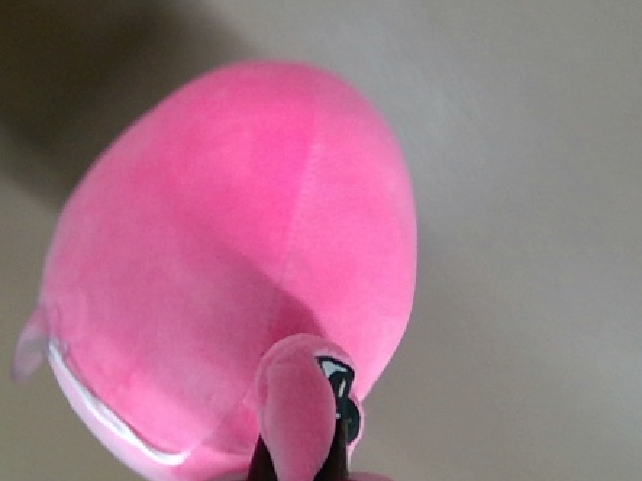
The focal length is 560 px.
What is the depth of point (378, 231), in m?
0.186
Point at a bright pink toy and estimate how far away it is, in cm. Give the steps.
Pixel: (232, 248)
Edge pixels: (148, 478), (316, 68)
Span in the image = √((316 − 148)² + (478 − 68)²) = 443 px
True span ≈ 15.2 cm
Depth = focal length × true span ÷ span in the image = 560 × 15.2 ÷ 443 = 19.2 cm
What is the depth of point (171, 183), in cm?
19.4
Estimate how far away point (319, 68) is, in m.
0.450
